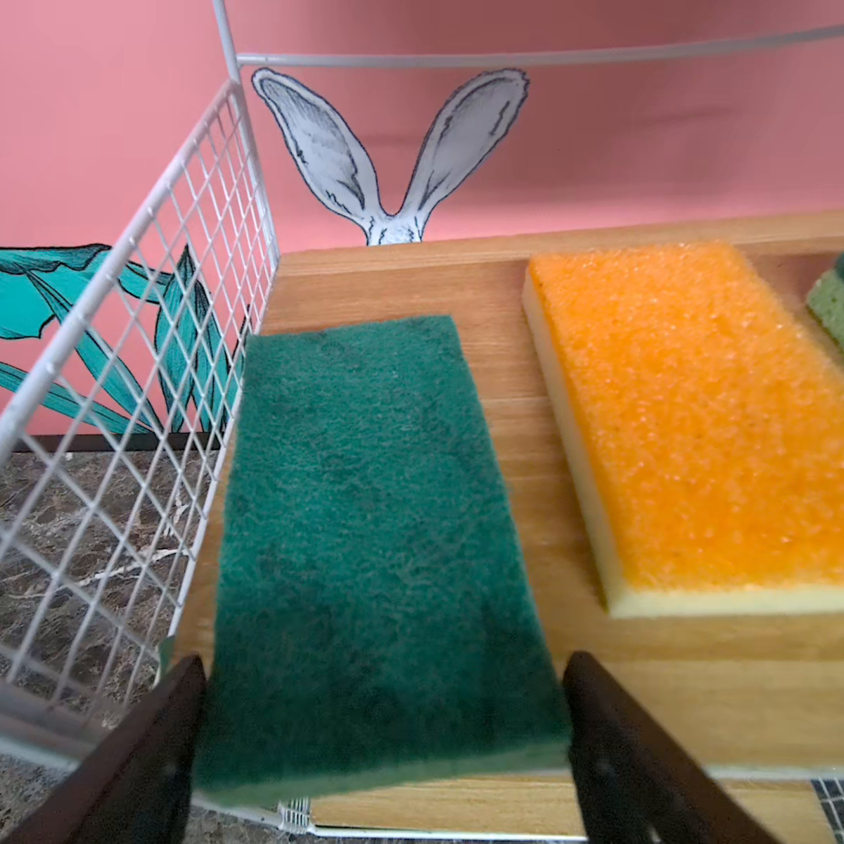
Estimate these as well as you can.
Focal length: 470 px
1. Does moving the orange sponge at column 743, row 430 a short way to the right in the image take it farther from the dark green sponge at column 371, row 525?
yes
2. Approaching the dark green sponge at column 371, row 525 to sweep it apart from the orange sponge at column 743, row 430: come at it from the right or left, in camera terms?
right
